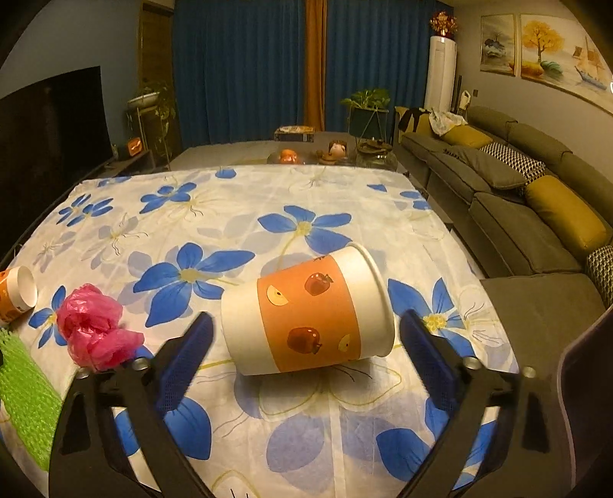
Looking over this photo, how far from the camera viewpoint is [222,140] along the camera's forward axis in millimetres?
2729

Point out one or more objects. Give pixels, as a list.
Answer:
- pink bag [94,330]
- grey sofa [517,199]

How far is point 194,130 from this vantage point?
259.9 cm

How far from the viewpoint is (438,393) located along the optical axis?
2.55 inches

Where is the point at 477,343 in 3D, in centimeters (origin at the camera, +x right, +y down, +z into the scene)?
(13.4, 7.1, 13.6)

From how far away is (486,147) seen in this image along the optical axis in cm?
132.8

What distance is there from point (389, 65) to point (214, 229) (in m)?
3.11

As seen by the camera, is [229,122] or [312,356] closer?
[312,356]

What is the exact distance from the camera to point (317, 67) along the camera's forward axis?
2.16 metres

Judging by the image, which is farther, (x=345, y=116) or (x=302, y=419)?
(x=345, y=116)

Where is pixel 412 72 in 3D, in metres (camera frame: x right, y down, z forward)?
(1.343, -2.227, 2.099)

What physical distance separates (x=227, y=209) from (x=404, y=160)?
2168mm

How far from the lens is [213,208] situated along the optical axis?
0.27 meters

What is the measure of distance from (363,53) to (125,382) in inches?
125.28

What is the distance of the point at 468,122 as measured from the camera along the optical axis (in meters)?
1.75

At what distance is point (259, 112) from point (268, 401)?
10.022 feet

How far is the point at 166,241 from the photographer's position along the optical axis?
222 millimetres

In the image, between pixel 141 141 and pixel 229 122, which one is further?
pixel 229 122
